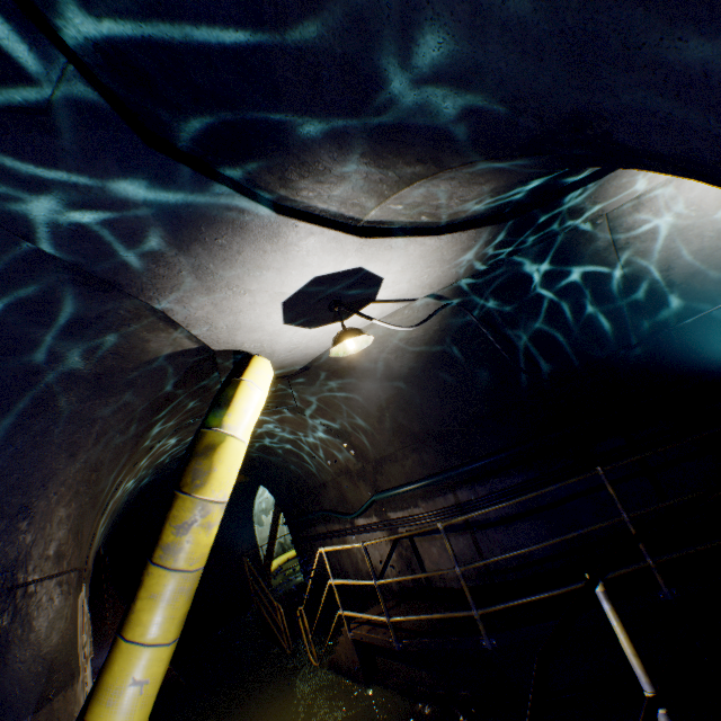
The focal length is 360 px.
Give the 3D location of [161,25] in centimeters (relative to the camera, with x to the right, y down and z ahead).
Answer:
(-71, -120, 129)

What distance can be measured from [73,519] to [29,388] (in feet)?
5.40

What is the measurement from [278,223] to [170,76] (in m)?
0.98

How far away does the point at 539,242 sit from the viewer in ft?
13.6

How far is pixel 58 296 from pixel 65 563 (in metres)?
2.65

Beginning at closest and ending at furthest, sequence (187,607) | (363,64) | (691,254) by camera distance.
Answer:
(363,64), (187,607), (691,254)

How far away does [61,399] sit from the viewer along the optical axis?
110 inches

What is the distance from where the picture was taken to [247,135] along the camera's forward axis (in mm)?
1794

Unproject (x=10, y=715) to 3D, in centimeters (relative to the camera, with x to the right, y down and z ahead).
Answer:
(-239, 243, 246)

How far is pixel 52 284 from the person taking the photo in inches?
87.7

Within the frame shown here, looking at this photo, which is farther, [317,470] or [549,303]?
[317,470]

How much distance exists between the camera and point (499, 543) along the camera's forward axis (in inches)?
207

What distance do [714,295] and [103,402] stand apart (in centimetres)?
720

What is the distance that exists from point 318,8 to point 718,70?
113 centimetres

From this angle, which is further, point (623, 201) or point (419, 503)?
point (419, 503)

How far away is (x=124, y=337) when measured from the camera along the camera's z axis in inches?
115

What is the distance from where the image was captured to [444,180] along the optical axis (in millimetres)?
2346

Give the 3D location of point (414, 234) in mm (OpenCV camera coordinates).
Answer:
(462, -1085, 3115)

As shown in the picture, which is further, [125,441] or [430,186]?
[125,441]

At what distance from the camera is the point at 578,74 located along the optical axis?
1067 millimetres

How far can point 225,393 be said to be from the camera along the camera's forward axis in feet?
10.4

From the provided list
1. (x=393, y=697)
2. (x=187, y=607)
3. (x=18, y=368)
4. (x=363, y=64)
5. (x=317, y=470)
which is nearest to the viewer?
(x=363, y=64)

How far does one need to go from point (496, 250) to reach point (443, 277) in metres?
0.62
